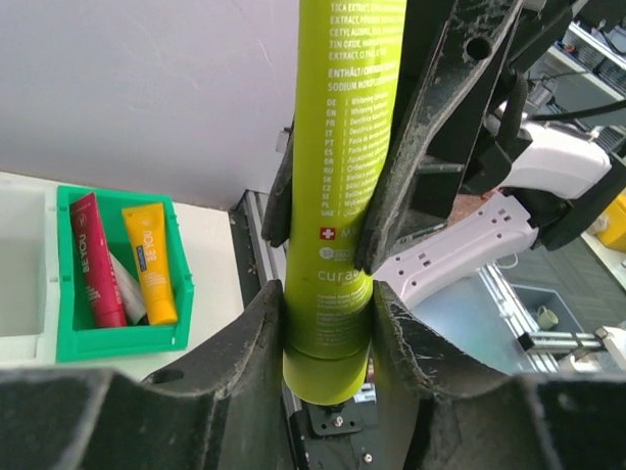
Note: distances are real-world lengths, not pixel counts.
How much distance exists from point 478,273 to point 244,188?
0.520 meters

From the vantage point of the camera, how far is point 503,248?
1.562ft

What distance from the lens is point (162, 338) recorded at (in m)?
0.459

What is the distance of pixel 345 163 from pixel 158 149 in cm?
61.7

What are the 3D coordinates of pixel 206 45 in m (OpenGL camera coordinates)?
(-0.135, 0.242, -0.566)

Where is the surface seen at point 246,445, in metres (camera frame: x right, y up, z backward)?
(-0.011, -0.034, -0.071)

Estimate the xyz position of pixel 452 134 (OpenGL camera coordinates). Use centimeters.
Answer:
(4.9, 3.5, -15.2)

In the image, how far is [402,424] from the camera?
0.071 meters

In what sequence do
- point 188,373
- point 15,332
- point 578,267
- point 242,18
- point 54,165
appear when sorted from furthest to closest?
point 578,267, point 54,165, point 242,18, point 15,332, point 188,373

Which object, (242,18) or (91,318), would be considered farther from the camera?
(242,18)

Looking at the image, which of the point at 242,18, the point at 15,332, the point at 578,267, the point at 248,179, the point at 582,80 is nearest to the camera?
the point at 15,332

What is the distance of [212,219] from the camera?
67.0cm

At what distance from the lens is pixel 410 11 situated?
0.139 meters

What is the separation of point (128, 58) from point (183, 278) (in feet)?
0.954

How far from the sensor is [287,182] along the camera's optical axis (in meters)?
0.107

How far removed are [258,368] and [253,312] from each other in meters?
0.031

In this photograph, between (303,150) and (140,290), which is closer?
(303,150)

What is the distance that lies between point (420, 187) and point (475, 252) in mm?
348

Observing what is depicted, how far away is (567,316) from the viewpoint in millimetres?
2427

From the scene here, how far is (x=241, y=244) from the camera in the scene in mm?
669

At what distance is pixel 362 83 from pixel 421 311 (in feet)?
2.285

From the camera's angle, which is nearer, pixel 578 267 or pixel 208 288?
pixel 208 288

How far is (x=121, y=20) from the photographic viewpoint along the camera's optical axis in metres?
0.521
